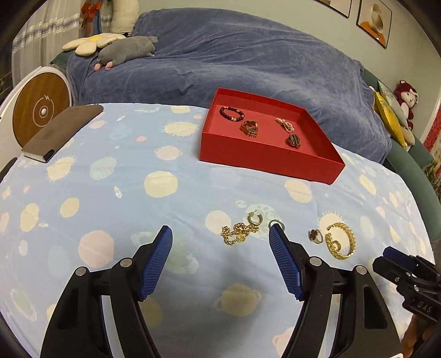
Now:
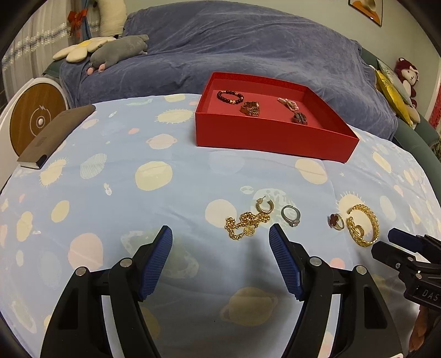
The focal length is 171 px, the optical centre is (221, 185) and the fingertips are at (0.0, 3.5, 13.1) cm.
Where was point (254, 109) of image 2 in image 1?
[253, 128]
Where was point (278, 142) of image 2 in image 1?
[272, 164]
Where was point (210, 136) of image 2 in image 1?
[212, 154]
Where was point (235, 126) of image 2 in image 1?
[235, 147]
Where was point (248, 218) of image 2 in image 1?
[241, 228]
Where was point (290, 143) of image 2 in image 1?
[282, 165]
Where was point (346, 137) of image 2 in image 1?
[333, 162]
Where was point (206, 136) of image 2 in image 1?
[209, 153]
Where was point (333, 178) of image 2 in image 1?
[318, 198]
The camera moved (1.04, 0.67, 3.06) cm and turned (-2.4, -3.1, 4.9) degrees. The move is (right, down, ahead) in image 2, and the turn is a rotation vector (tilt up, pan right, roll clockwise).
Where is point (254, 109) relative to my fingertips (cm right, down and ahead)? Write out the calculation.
In image 1: (253, 128)
Lens distortion: small
Without the rotation = (253, 128) rotated by (2.4, 3.1, -4.9) degrees = (258, 116)
Shift in y = 116 − 109 = 7 px, too small to triangulate
Depth by eye ≈ 28.5 cm
Right of the camera ≈ 6.0 cm
Down from the camera ≈ -13.8 cm
From the fingertips = (right, down, depth) − fingertips = (6.0, -13.8, 28.5) − (0.0, 3.5, 13.1) = (6.0, -17.3, 15.4) cm
Between the fingers? no
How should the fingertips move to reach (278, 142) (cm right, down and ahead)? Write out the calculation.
In image 1: (272, 164)
Lens distortion: small
Without the rotation = (272, 164) rotated by (2.4, 3.1, -4.9) degrees = (280, 151)
Shift in y = 151 − 142 = 9 px, too small to triangulate
Depth by eye ≈ 20.8 cm
Right of the camera ≈ 7.4 cm
Down from the camera ≈ -5.5 cm
From the fingertips = (right, down, depth) − fingertips = (7.4, -5.5, 20.8) − (0.0, 3.5, 13.1) = (7.4, -9.0, 7.7) cm
Between the fingers? no
